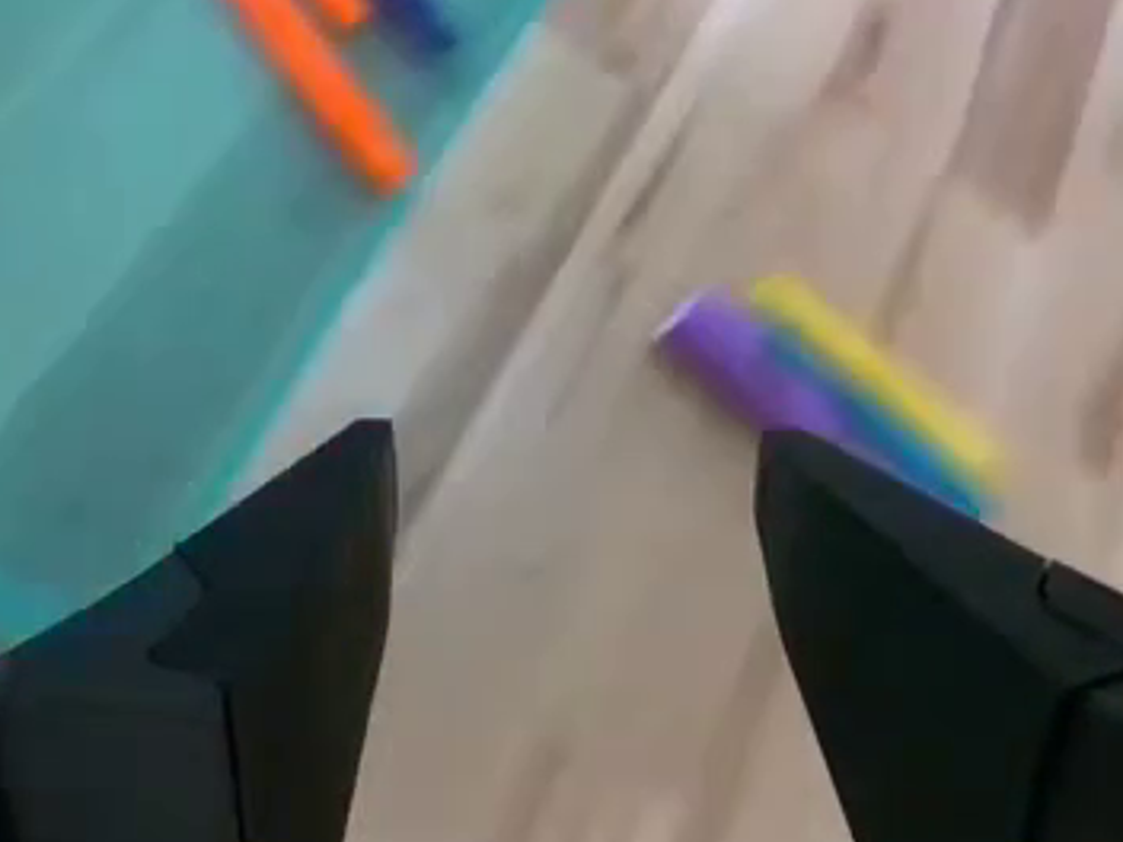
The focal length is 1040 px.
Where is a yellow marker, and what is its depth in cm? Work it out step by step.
Pixel: (789, 304)
Opposite edges: (759, 281), (996, 465)
Apparent size = √((996 - 759)² + (465 - 281)²) = 300 px
True size ≈ 8.8 cm
Distance = focal length × true size / apparent size = 1040 × 8.8 / 300 = 30.5 cm
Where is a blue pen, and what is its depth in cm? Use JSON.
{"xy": [406, 4], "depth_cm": 27.9}
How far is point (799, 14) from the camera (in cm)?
33.3
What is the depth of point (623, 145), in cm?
29.5
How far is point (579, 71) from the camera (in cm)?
29.9
